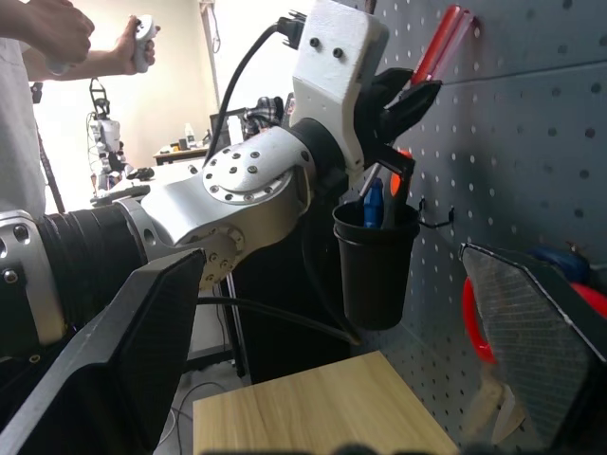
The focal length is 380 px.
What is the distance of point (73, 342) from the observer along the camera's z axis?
66 millimetres

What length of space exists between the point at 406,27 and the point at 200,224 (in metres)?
0.29

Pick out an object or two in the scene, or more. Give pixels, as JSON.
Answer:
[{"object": "black cup", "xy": [376, 261]}]

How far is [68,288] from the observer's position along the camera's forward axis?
16.6 cm

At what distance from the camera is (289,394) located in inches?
19.98

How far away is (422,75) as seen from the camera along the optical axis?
0.933 ft

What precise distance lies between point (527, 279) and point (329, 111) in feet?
0.56

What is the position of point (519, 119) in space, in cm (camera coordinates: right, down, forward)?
(14.7, -7.2, 24.8)

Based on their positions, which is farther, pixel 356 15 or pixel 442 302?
pixel 442 302

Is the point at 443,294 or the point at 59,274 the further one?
the point at 443,294

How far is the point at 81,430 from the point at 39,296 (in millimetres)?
124

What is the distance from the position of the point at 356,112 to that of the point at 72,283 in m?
0.18

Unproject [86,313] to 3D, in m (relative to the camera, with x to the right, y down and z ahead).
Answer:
(-0.100, 0.041, 0.174)

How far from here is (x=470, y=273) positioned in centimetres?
10.3

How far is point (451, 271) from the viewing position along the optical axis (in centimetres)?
35.3

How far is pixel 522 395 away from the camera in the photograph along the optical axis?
0.257 ft

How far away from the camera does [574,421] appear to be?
2.51 inches

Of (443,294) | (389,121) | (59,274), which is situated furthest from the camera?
(443,294)
